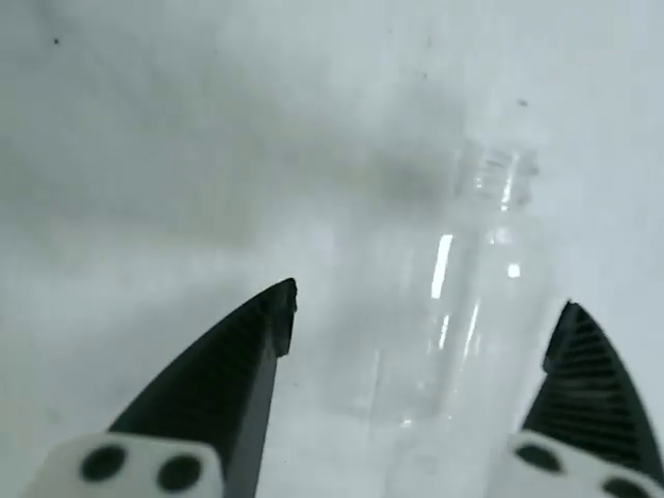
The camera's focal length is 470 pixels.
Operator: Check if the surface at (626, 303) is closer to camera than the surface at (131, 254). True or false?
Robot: false
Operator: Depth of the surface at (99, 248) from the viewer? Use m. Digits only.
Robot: 0.130
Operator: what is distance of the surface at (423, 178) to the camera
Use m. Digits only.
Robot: 0.142
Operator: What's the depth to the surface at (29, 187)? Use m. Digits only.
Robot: 0.121
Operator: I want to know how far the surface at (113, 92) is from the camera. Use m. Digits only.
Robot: 0.117
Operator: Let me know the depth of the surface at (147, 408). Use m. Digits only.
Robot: 0.087
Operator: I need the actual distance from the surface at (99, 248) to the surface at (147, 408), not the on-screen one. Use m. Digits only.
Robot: 0.061
